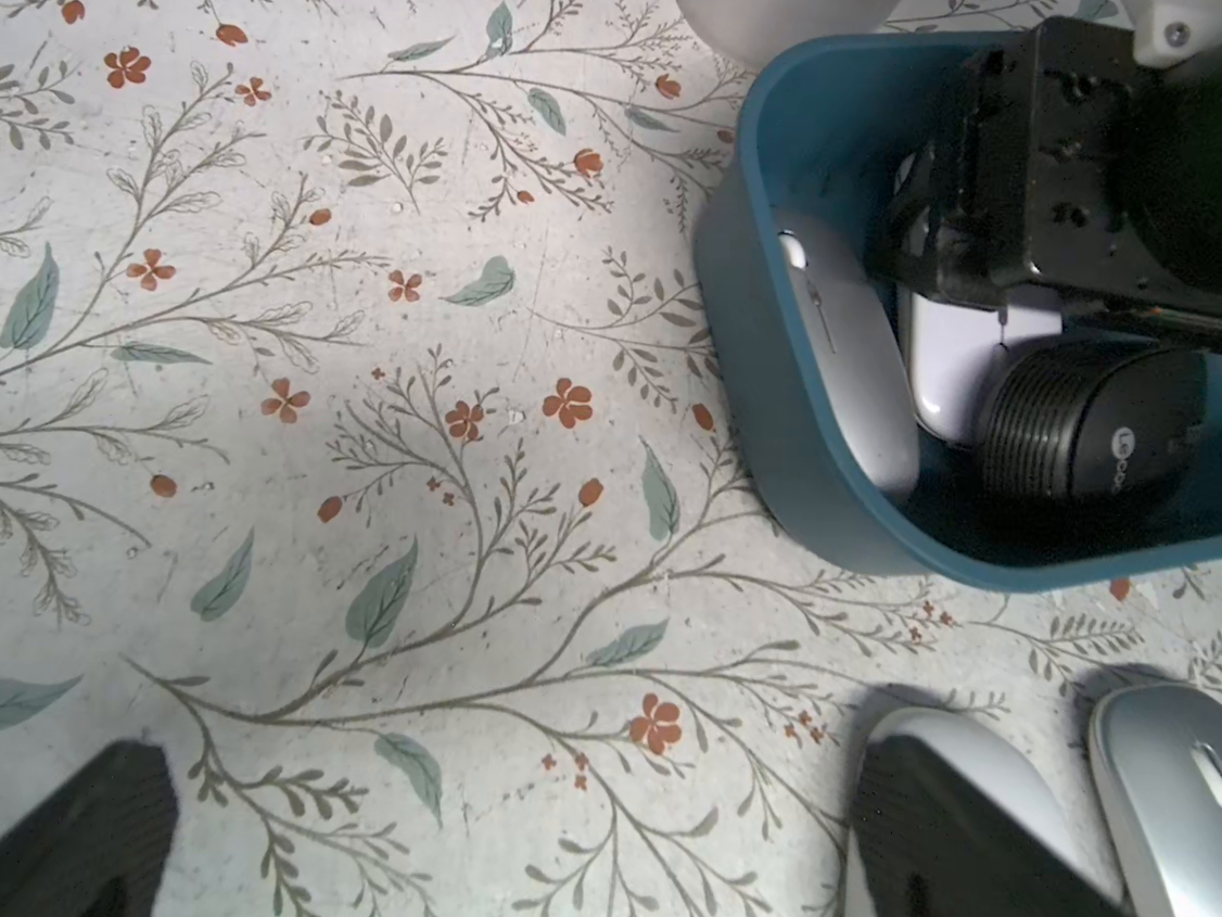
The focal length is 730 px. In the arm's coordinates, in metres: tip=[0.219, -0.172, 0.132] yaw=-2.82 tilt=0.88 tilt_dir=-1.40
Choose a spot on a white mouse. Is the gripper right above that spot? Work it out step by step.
White mouse: at (964, 734)
Where the gripper would land: (428, 726)
Offset right in the image ≈ 0.155 m
Offset up in the image ≈ -0.003 m
Image right, in the arm's axes = (cos(yaw), sin(yaw)) = (cos(-2.82), sin(-2.82)) = (-0.949, -0.316)
Image up, in the arm's axes = (-sin(yaw), cos(yaw)) = (0.316, -0.949)
Move = offset right · image right + offset up · image up = 0.155 · (-0.949, -0.316) + (-0.003) · (0.316, -0.949) = (-0.148, -0.046) m
Target = tip + move = (0.219, -0.172) + (-0.148, -0.046) = (0.071, -0.218) m
Length of the move = √((-0.148)² + (-0.046)²) = 0.155 m
Lined up (within 0.02 m)? 0.155 ≥ 0.02, so no
